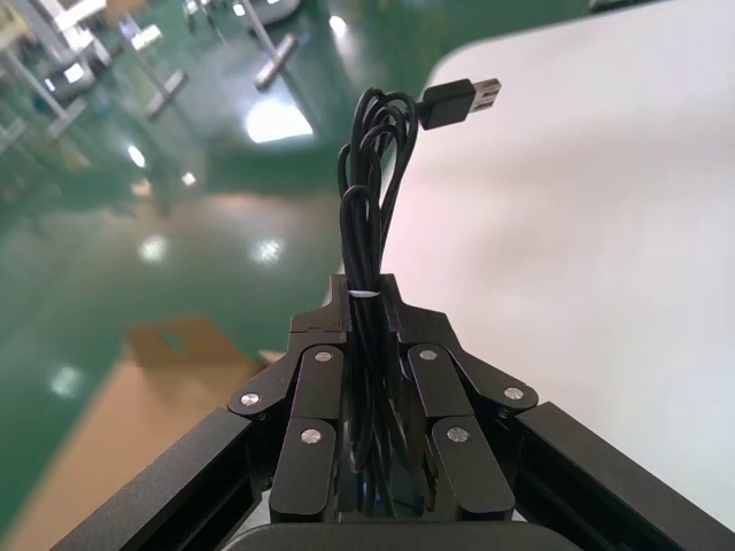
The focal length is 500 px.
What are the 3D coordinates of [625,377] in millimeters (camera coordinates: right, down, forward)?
(156, 62, 315)

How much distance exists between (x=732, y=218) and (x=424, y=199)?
0.789 feet

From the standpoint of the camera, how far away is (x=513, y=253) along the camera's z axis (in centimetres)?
40.9

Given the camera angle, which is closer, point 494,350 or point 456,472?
point 456,472

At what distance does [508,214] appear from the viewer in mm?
437

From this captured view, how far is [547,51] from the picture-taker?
1.831 feet

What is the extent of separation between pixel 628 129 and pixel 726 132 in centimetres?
6.8

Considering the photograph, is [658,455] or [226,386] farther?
[226,386]

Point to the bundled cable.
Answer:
(371,195)

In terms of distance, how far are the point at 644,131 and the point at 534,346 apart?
0.706ft

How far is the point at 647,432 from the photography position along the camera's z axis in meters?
0.291

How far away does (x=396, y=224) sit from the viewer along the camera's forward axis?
19.31 inches

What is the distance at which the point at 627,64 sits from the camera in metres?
0.486

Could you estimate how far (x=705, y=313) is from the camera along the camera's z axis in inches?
12.51

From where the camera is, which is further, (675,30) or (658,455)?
(675,30)

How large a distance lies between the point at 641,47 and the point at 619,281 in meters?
0.273

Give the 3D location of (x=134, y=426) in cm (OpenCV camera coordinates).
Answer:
(-21.4, 13.9, 44.1)

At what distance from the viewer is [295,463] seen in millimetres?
89
